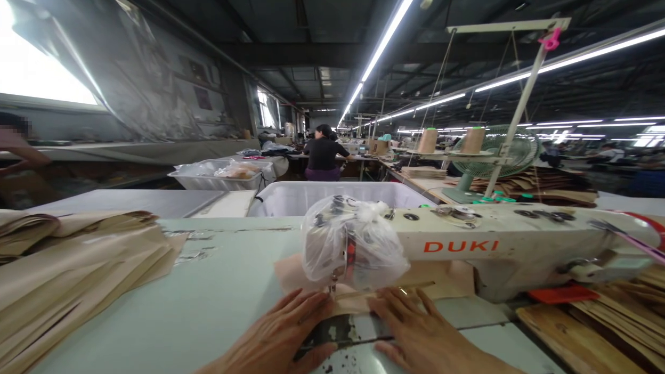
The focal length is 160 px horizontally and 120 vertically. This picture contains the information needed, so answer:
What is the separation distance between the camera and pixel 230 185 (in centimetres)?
144.9

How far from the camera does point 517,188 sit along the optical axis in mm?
753

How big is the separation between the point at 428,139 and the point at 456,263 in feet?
1.555

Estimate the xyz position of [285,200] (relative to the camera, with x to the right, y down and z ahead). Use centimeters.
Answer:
(-33.2, 13.4, 122.9)

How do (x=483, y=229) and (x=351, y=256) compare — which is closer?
(x=351, y=256)

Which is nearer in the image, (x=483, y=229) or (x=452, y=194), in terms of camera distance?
(x=483, y=229)

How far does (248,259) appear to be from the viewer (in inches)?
15.91

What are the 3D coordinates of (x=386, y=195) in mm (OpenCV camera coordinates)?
(414, 88, 1223)

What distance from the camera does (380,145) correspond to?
2667 millimetres

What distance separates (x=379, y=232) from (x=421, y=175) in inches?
50.42

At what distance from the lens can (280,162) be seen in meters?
1.994

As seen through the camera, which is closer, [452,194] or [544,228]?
[544,228]

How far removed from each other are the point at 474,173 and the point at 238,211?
1230mm

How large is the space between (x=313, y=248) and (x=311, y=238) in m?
0.018

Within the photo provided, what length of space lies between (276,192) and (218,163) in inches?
43.82

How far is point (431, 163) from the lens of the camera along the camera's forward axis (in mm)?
1430

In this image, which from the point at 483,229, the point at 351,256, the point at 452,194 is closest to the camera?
the point at 351,256

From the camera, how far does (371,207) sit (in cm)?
21.1

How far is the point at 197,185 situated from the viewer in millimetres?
1527

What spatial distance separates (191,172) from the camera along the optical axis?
1.504 metres

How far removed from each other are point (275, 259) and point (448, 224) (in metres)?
0.382

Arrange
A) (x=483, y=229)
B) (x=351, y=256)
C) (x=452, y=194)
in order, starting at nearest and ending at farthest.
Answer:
(x=351, y=256)
(x=483, y=229)
(x=452, y=194)

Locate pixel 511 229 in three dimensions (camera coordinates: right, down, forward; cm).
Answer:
(24.8, 7.8, 20.8)
